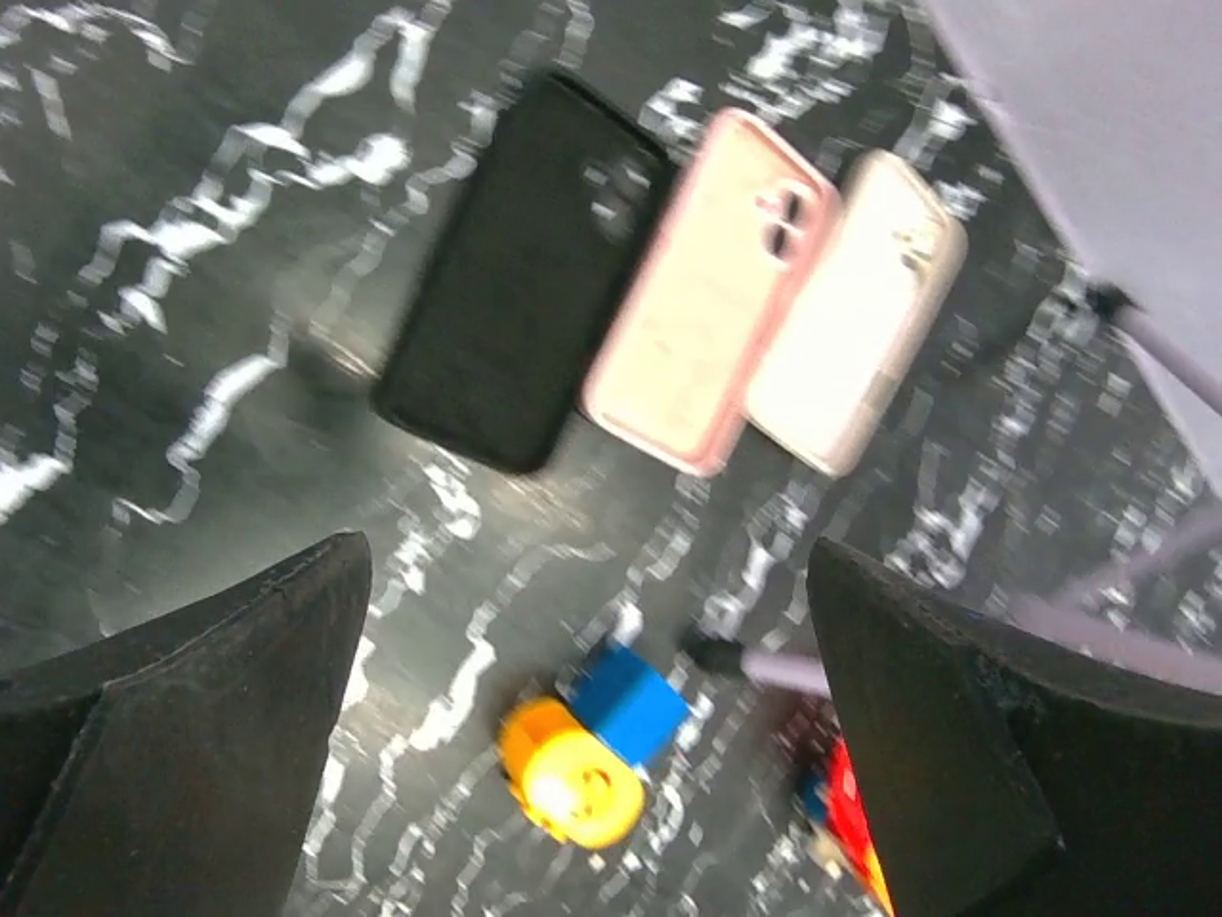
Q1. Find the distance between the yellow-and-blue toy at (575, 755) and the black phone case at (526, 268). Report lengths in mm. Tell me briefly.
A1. About 202 mm.

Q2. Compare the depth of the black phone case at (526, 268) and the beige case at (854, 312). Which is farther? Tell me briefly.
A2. Farther: the beige case

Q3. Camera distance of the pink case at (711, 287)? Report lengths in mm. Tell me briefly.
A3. Looks like 338 mm.

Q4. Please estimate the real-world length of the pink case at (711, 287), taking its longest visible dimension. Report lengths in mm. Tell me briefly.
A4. Looks like 152 mm.

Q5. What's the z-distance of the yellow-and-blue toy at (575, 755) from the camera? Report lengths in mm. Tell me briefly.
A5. 312 mm.

